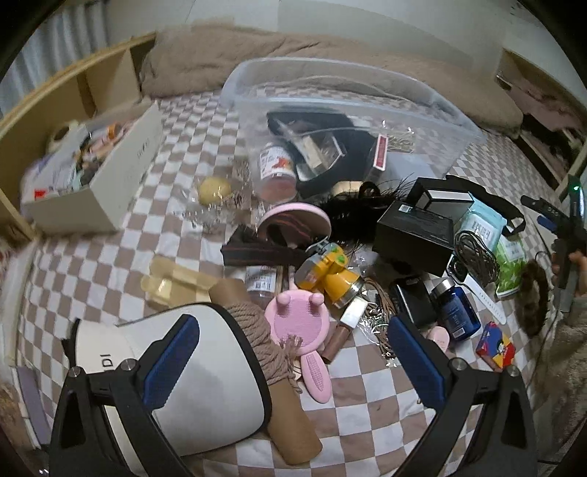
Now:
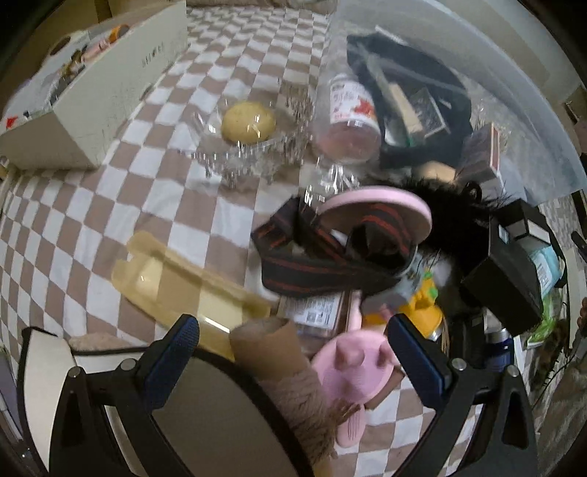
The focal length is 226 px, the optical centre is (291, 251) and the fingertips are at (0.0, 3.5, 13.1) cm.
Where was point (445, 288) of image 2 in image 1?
[375, 266]
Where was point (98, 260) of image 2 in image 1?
[127, 285]
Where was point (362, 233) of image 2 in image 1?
[279, 232]
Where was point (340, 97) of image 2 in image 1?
[265, 160]
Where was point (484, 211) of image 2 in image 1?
[382, 199]
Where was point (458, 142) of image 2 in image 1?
[360, 159]
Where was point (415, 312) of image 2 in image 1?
[332, 274]
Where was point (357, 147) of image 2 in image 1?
[284, 190]
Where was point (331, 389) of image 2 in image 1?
[280, 331]
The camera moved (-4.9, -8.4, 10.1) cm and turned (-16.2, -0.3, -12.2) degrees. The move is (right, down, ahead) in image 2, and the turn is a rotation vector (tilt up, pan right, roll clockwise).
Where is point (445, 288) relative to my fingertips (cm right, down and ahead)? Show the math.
Same point in image 1: (375, 266)
Lens distortion: too large to triangulate
Depth by eye ≈ 21.0 cm
Right of the camera ≈ 17.4 cm
Down from the camera ≈ 4.1 cm
From the fingertips = (right, down, depth) - fingertips = (17.4, 4.1, 21.0) - (0.0, 3.5, 13.1) = (17.4, 0.6, 7.9) cm
Between the fingers? no
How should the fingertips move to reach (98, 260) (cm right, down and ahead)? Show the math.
Same point in image 1: (127, 285)
Lens distortion: large, but it has little effect on this depth
Corrected for the turn = (127, 285) rotated by (16.2, 0.3, 12.2) degrees = (129, 185)
Disparity in y = 185 - 260 = -75 px
Pixels from centre = 185 - 251 = -66 px
Depth = (focal length × move down - pixels from centre × move ahead) / disparity = (226 × (-8.4) - (-66) × 10.1) / (-75) = (-1898.4 - (-666.6)) / (-75) = -1231.8 / (-75) = 16.4 cm
Right of the camera ≈ -19.2 cm
Down from the camera ≈ 0.8 cm
From the fingertips = (right, down, depth) - fingertips = (-19.2, 0.8, 16.4) - (0.0, 3.5, 13.1) = (-19.2, -2.7, 3.3) cm
Between the fingers? no
